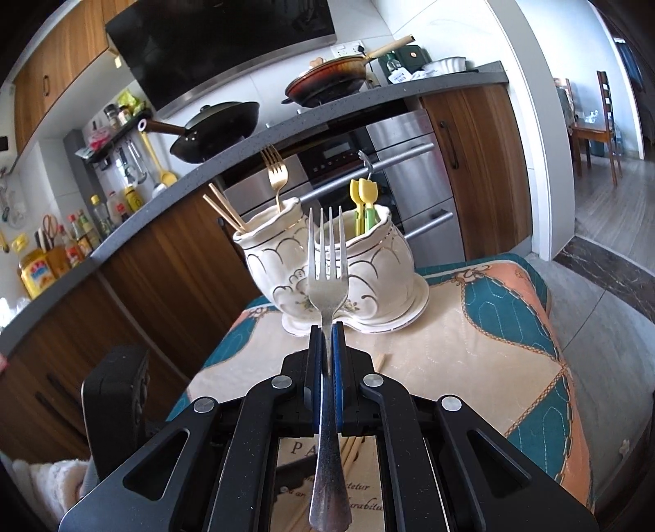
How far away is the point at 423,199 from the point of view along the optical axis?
668 mm

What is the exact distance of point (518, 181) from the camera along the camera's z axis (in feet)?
2.364

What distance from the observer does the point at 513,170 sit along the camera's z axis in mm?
696

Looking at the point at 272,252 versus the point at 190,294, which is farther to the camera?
the point at 190,294

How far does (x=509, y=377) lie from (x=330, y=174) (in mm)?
565

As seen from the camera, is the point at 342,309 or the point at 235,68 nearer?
the point at 342,309

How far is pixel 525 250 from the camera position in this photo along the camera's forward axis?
865mm

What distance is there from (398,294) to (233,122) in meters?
0.760

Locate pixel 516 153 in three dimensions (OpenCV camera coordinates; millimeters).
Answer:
(711, -439, 672)

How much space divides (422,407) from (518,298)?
0.211m

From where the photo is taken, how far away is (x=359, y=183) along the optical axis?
0.239 m

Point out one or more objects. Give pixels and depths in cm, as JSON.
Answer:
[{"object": "gold fork", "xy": [276, 174], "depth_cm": 28.7}, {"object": "ceramic holder", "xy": [328, 262], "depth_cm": 16.9}]

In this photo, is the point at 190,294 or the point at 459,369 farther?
the point at 190,294

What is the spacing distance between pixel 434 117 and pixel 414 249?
1.328 ft

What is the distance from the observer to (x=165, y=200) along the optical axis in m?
0.494

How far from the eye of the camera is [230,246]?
1.972 ft

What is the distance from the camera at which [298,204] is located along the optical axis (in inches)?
9.68

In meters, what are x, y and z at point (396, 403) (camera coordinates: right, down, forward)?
(0.021, 0.040, 0.067)
